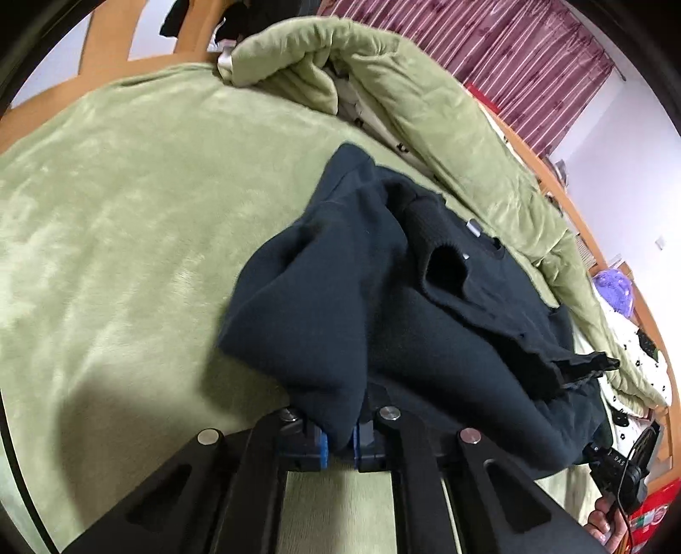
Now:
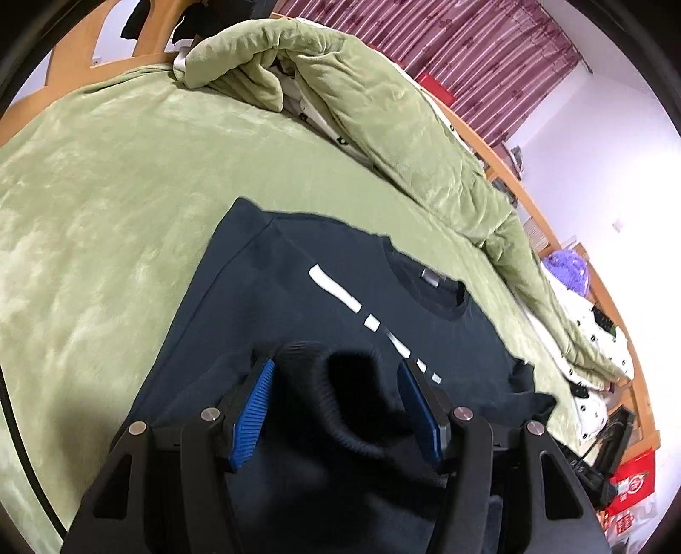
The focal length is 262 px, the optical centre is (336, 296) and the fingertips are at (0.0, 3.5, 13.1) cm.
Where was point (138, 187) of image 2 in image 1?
[182, 179]
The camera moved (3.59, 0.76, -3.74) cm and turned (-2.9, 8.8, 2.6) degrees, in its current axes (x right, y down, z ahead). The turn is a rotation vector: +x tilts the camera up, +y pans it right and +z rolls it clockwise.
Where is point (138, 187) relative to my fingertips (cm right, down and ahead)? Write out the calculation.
In image 1: (182, 179)
Lens distortion: too large to triangulate
Depth ~ 18.8 cm
Right of the camera ~ -19.6 cm
Down from the camera ~ -10.8 cm
Offset = (right, down, depth) - fingertips = (-19.6, -10.8, 18.8) - (0.0, 3.5, 13.1) = (-19.6, -14.3, 5.7) cm
Between the fingers? no
